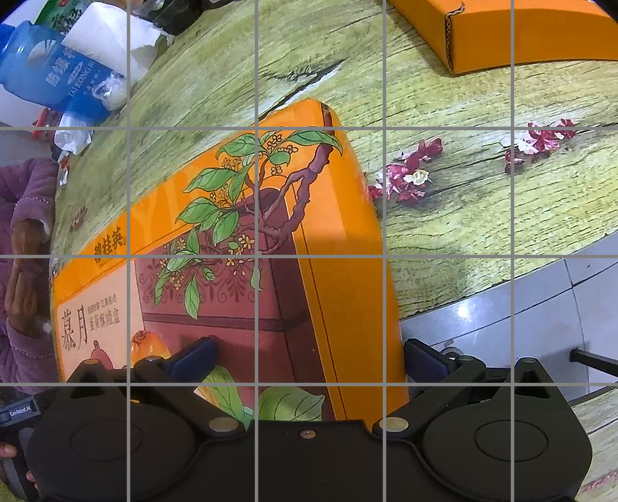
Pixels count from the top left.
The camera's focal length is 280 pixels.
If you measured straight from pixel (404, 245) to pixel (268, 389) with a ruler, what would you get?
0.097m

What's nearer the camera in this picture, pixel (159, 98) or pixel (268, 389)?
Pixel (268, 389)

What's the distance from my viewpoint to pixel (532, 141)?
0.116m

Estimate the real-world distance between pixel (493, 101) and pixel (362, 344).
0.160m

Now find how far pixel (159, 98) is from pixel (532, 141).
0.365m

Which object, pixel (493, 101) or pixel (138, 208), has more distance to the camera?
Pixel (138, 208)

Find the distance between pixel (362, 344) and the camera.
0.103m

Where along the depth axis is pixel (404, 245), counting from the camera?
0.145m

